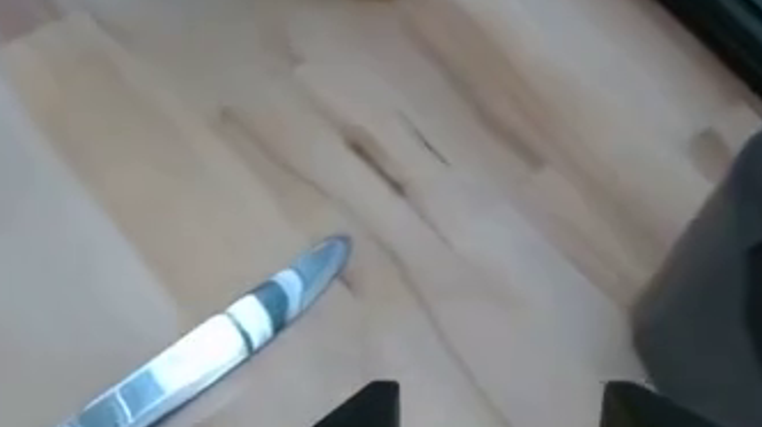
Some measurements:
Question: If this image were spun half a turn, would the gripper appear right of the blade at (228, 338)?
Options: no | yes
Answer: no

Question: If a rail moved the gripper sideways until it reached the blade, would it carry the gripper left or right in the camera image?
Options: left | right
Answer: left

